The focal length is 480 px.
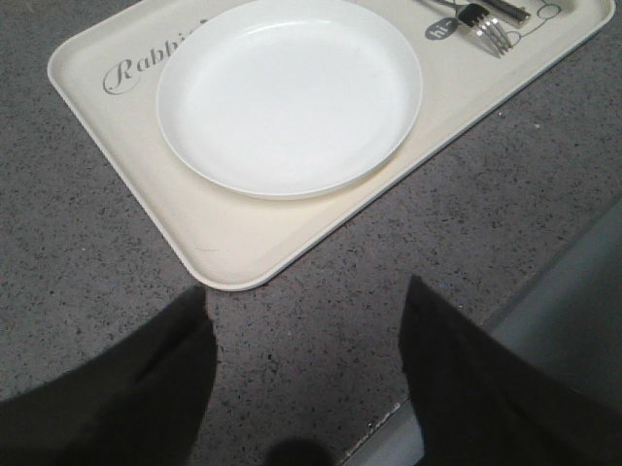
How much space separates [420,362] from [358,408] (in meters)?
0.151

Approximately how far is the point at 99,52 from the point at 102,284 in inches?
7.98

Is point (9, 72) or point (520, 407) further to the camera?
point (9, 72)

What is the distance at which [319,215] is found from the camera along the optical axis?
299 millimetres

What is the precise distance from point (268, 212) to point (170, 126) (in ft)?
0.304

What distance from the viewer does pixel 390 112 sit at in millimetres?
331

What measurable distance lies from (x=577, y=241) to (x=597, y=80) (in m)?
0.134

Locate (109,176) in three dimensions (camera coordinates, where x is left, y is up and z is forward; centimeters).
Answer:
(13.8, 2.4, 32.8)

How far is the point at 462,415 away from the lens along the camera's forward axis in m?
0.086

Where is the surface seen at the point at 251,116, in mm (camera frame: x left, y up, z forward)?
(43, 68, 340)

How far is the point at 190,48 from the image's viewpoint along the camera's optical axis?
1.171 feet

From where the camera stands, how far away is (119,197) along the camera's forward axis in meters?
0.318

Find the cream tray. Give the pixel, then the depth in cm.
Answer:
[118, 136], 34.2 cm

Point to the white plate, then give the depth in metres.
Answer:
[290,92], 0.349 metres

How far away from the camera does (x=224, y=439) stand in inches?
9.48

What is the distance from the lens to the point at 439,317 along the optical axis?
99mm

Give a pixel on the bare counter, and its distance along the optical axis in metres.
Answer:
(321,321), 0.266 metres

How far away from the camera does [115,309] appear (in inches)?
10.99

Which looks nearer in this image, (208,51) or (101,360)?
(101,360)

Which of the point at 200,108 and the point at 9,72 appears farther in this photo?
the point at 9,72
